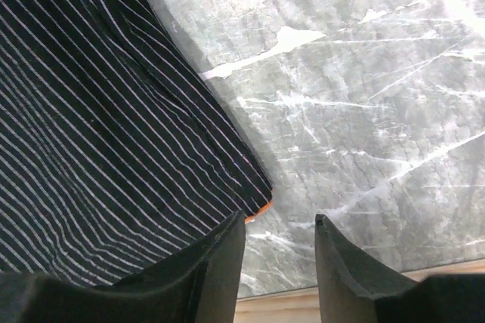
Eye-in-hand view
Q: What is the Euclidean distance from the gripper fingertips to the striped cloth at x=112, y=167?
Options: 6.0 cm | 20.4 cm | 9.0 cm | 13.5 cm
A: 9.0 cm
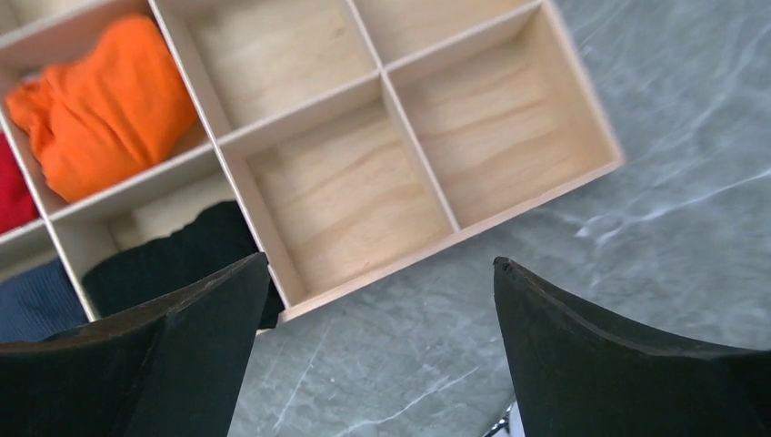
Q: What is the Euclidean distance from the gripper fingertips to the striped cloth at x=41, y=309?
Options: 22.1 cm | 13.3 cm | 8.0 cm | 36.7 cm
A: 22.1 cm
